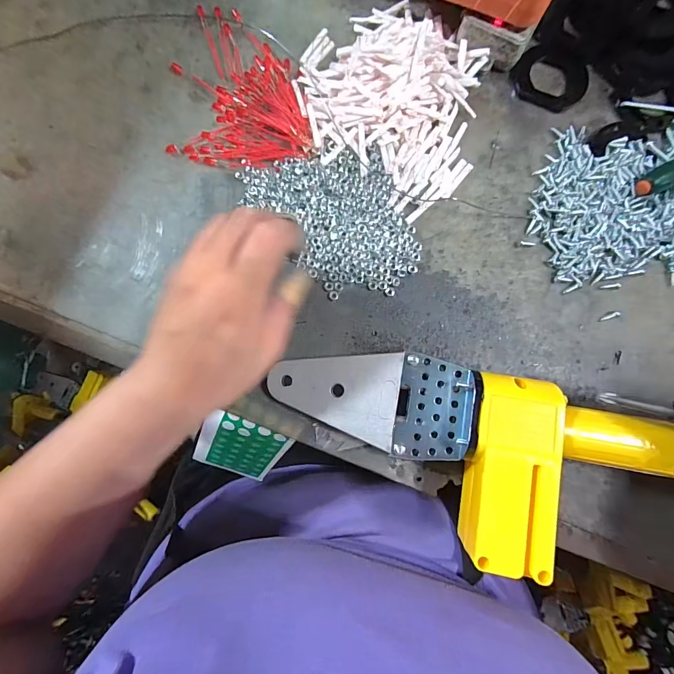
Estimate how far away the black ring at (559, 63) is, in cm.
29.6
